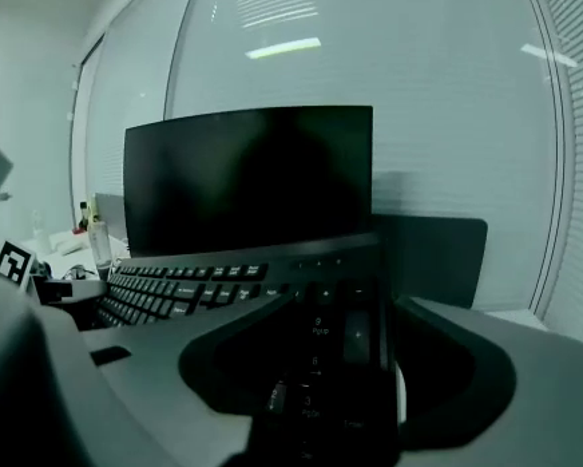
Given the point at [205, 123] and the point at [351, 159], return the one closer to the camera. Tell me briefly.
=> The point at [351, 159] is closer.
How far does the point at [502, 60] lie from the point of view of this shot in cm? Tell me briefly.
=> Roughly 19.5cm.
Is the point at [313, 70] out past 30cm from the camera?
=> Yes
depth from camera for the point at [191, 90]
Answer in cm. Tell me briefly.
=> Looks like 61.8cm.
